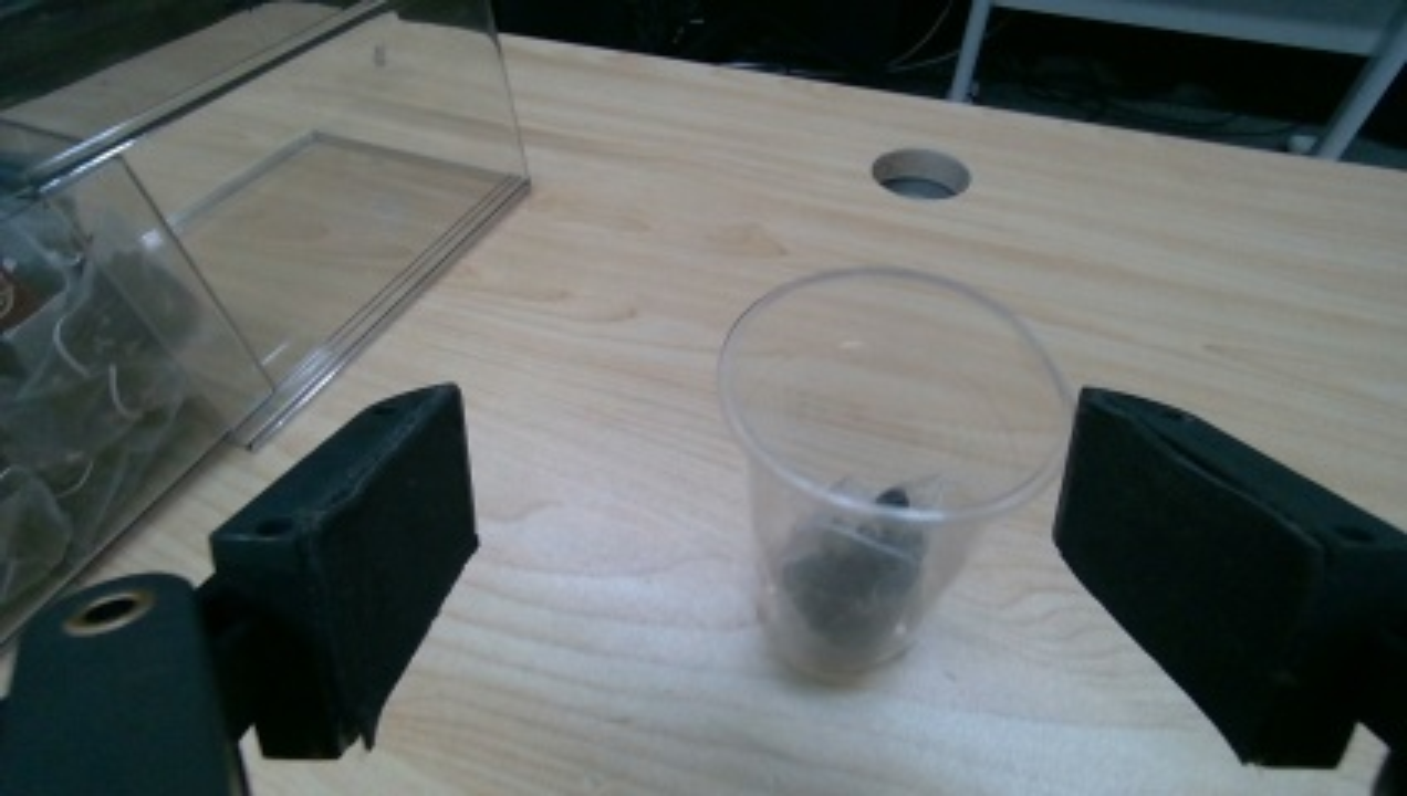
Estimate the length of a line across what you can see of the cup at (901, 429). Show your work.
True size ≈ 7.5 cm
Edge pixels: (872, 271), (933, 600)
Size in the image = √((933 − 872)² + (600 − 271)²) = 335 px
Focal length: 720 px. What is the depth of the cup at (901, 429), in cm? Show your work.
Distance from the camera = focal length × true size / size in the image = 720 × 7.5 / 335 = 16.1 cm
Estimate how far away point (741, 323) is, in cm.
15.7
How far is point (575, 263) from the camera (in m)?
0.326
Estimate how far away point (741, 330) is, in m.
0.157
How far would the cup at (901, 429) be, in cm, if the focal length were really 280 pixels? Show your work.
Distance from the camera = focal length × true size / size in the image = 280 × 7.5 / 335 = 6.3 cm
